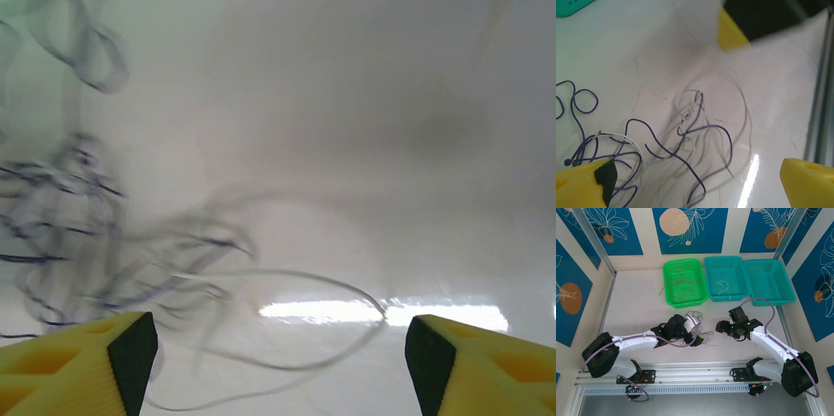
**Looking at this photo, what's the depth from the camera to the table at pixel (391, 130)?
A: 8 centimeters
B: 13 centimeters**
B

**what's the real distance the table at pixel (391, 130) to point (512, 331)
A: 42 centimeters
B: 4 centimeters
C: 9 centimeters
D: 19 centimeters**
C

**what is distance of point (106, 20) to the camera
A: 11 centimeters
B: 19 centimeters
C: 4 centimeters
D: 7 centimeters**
B

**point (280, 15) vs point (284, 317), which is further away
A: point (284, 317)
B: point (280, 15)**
A

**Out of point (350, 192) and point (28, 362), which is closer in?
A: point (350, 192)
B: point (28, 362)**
B

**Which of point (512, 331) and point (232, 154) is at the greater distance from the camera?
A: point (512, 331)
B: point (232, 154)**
B

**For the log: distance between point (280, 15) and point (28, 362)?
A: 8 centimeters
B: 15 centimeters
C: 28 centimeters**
B

